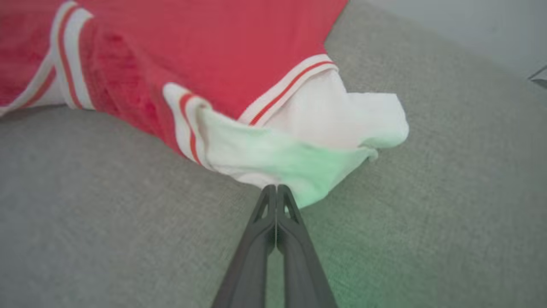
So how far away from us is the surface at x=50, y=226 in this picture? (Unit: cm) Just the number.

13.3

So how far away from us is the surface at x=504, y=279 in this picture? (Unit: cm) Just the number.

12.5

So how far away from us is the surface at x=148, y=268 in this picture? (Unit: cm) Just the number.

12.6

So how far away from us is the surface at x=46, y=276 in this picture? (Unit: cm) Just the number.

12.4

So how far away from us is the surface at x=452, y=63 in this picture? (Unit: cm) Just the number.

20.6

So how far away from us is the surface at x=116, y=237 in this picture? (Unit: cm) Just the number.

13.1

